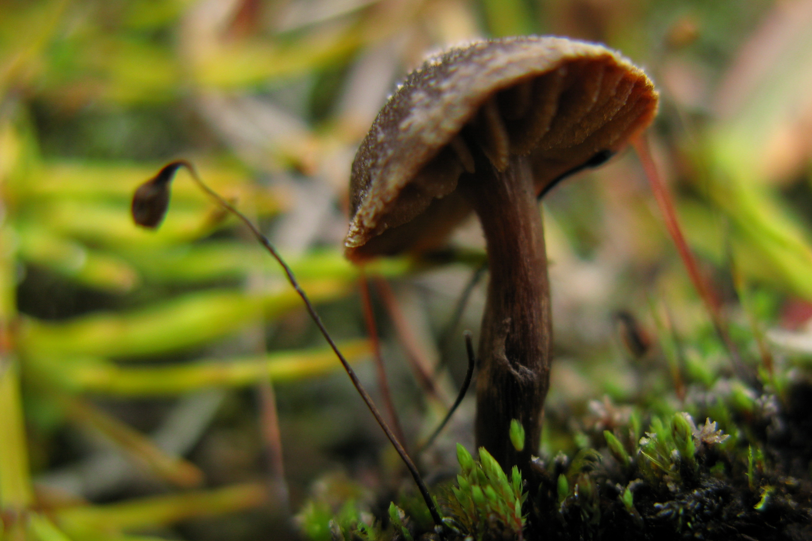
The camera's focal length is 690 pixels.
1. How far does the mushroom stem seen at (511, 313) lie from the point of view of this shot?
I'd estimate 3.5 cm.
2. What is the Euclidean distance between the mushroom stem seen at (511, 313) and the thin brown stem seen at (684, 248)?
Roughly 1.4 cm in a straight line.
3. Is it more than 5 cm from the camera to the curved dry stalk seen at (152, 217)? Write 1 for yes and 0 for no.
0
